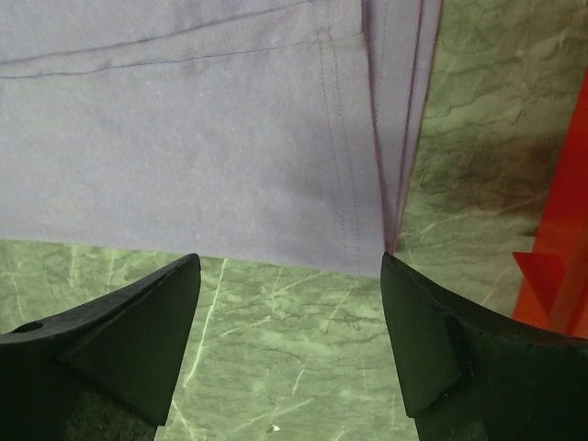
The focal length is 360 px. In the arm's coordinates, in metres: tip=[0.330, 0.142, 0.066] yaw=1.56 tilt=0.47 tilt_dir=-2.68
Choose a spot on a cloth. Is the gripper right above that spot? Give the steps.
Cloth: pixel (180, 126)
Going straight down, the gripper lands at: (314, 210)
Offset right in the picture ≈ -0.071 m
Offset up in the picture ≈ 0.042 m
Picture right, in the arm's axes = (cos(yaw), sin(yaw)) = (cos(1.56), sin(1.56)) = (0.011, 1.000)
Picture up, in the arm's axes = (-sin(yaw), cos(yaw)) = (-1.000, 0.011)
Move = offset right × picture right + offset up × picture up = -0.071 × (0.011, 1.000) + 0.042 × (-1.000, 0.011) = (-0.043, -0.071) m
Target = tip + move = (0.330, 0.142) + (-0.043, -0.071) = (0.287, 0.071) m
Length of the move = √((-0.043)² + (-0.071)²) = 0.083 m
Lined up (within 0.02 m)? 0.083 ≥ 0.02, so no
